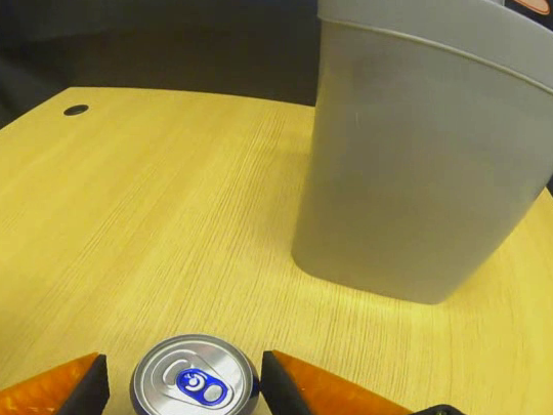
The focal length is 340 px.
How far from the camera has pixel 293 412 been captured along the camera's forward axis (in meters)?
0.10

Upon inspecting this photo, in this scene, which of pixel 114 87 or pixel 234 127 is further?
pixel 114 87

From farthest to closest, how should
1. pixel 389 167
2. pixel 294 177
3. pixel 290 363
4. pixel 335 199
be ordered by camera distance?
pixel 294 177 → pixel 335 199 → pixel 389 167 → pixel 290 363

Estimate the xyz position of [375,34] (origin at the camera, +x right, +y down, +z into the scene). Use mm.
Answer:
(60, -102, 147)

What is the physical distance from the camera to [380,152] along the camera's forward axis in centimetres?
19.8

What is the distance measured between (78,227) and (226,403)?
26.4 centimetres

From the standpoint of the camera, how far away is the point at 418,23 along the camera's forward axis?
0.431ft

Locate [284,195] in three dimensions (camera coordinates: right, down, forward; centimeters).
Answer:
(0.9, -1.6, 37.8)

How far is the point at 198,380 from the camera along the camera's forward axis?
0.396 feet

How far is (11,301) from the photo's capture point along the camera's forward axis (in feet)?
0.67

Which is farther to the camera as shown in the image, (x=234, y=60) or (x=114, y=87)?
(x=114, y=87)

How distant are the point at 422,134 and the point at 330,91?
2.50 inches

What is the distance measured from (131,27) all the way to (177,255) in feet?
1.75

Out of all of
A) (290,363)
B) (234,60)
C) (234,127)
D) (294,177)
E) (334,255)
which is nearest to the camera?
(290,363)

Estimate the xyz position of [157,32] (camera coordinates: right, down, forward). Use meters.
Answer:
(-0.200, -0.385, 0.511)

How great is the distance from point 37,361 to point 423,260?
0.32m

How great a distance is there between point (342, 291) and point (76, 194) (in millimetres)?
314

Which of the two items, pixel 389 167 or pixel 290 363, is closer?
pixel 290 363

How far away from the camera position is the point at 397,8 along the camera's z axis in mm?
129

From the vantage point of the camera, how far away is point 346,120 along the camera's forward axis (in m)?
0.20

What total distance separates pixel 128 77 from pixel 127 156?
327 mm

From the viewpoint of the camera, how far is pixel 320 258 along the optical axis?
0.28 m

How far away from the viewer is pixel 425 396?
0.21 meters
